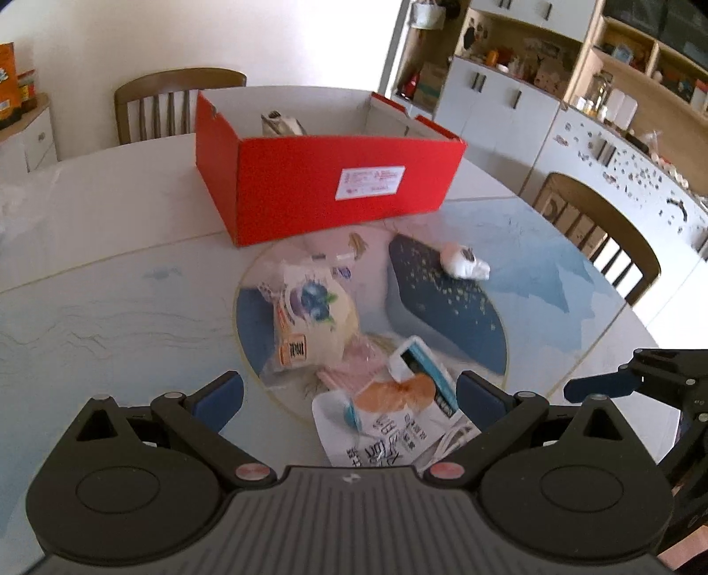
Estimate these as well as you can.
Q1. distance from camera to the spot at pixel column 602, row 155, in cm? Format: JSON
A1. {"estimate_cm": 139.8}

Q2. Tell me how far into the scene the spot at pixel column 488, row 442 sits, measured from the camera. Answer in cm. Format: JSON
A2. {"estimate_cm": 6.9}

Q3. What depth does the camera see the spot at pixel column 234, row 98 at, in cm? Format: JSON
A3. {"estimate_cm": 36.5}

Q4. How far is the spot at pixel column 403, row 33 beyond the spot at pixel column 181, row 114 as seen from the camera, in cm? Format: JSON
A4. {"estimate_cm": 138.9}

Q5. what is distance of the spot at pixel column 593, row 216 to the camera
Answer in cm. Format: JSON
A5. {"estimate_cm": 75.7}

